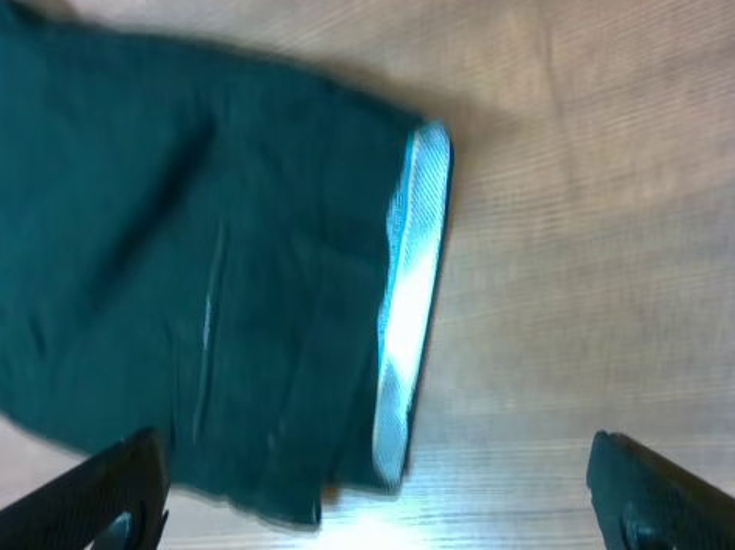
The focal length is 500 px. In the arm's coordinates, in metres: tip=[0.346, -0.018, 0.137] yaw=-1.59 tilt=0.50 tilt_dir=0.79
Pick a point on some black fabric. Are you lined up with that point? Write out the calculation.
Black fabric: pixel (148, 177)
Going straight down, the gripper lands at: (510, 318)
Offset right in the image: about -0.212 m
Offset up in the image: about 0.071 m
Image right, in the arm's axes = (cos(yaw), sin(yaw)) = (cos(-1.59), sin(-1.59)) = (-0.019, -1.000)
Image up, in the arm's axes = (-sin(yaw), cos(yaw)) = (1.000, -0.019)
Move = offset right * image right + offset up * image up = -0.212 * (-0.019, -1.000) + 0.071 * (1.000, -0.019) = (0.075, 0.211) m
Goal = tip + move = (0.346, -0.018) + (0.075, 0.211) = (0.421, 0.193) m
Distance to move = sqrt(0.075^2 + 0.211^2) = 0.224 m
Lined up (within 0.02 m)? 0.224 >= 0.02, so no
